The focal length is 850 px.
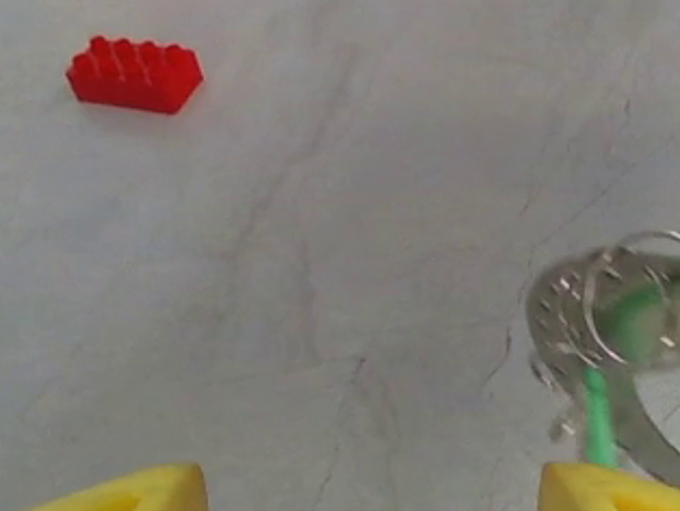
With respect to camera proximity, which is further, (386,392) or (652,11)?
(652,11)

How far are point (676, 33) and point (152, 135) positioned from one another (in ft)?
0.880

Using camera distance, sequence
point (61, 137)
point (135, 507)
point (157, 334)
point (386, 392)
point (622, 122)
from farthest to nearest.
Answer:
1. point (61, 137)
2. point (622, 122)
3. point (157, 334)
4. point (386, 392)
5. point (135, 507)

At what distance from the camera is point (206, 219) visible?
38.1 centimetres

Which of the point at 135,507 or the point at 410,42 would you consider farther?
the point at 410,42

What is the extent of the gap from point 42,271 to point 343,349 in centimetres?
14.5

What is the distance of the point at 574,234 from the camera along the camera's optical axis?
0.341 metres

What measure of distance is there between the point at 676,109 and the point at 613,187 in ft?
0.193

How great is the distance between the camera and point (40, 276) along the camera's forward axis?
37.6 cm

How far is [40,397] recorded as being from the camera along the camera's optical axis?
333 millimetres

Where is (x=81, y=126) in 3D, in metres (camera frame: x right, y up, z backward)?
(-0.135, 0.067, -0.443)

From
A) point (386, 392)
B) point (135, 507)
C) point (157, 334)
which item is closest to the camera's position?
point (135, 507)

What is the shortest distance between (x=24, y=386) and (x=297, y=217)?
12.9 centimetres

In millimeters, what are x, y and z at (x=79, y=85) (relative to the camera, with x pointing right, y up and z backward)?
(-138, 91, -450)

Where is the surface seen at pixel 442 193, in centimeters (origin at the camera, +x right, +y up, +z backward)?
(4.5, 2.7, -36.8)

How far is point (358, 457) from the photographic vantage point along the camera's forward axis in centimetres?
29.4

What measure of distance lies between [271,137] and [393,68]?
7.5 centimetres

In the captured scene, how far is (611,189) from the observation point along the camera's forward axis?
0.352 m

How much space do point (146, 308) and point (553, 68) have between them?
22.4cm

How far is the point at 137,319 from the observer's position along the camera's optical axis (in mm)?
350

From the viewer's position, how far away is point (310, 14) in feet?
1.567

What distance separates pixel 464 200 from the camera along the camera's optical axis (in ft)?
1.190
